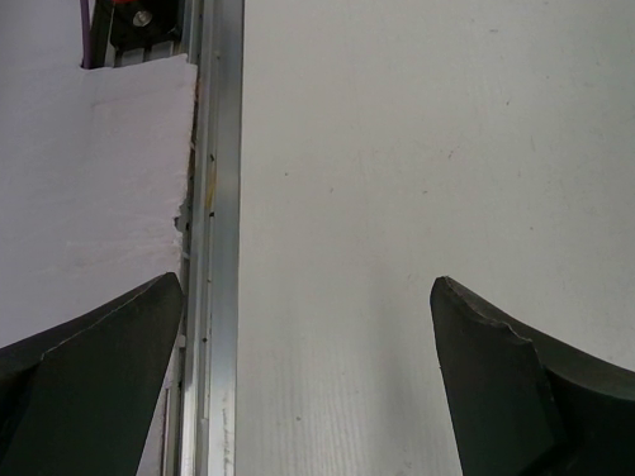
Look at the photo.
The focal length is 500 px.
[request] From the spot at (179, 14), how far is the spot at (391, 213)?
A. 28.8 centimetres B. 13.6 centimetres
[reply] A
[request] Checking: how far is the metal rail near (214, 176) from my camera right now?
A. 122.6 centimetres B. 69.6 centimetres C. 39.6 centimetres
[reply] C
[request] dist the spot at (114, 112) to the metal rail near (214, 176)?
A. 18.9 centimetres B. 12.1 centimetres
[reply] B
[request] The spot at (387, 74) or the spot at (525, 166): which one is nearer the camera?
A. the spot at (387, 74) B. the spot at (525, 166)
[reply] B
